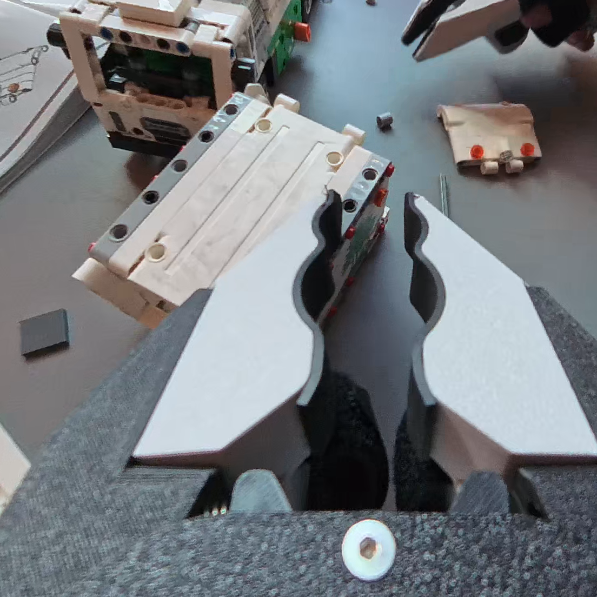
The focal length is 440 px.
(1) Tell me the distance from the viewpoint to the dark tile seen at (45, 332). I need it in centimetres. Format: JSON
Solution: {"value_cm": 20.7}
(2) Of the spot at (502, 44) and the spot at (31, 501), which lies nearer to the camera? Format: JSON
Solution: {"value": "spot at (31, 501)"}
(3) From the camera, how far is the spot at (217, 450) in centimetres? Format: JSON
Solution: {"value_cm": 7.0}
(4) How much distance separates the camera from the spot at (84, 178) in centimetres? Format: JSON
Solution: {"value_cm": 24.5}
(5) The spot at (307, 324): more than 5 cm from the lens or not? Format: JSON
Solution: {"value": true}
